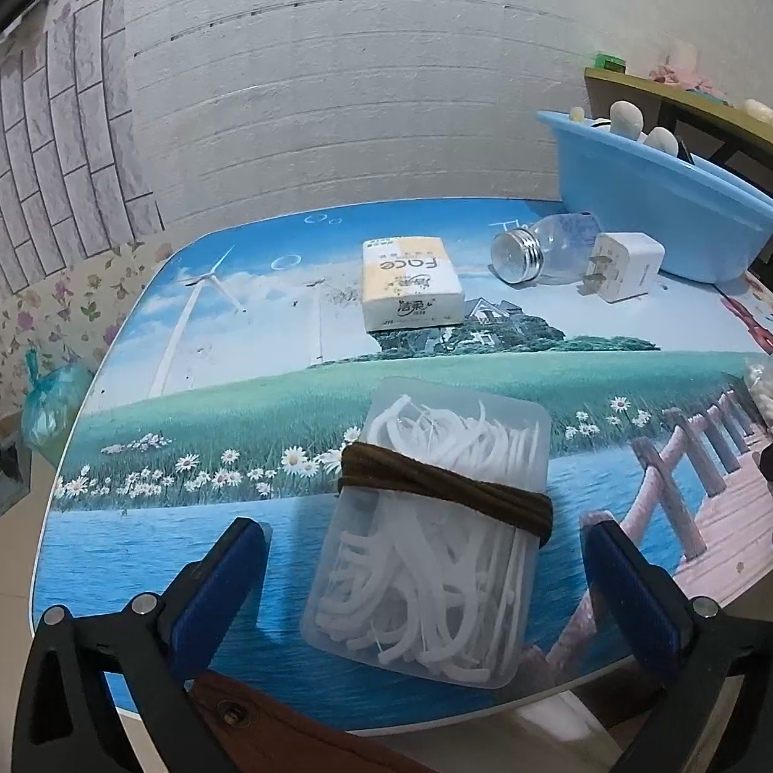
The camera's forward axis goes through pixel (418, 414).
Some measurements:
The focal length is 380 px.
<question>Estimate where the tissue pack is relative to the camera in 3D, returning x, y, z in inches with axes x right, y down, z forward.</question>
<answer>(-0.2, -2.2, 6.4)</answer>
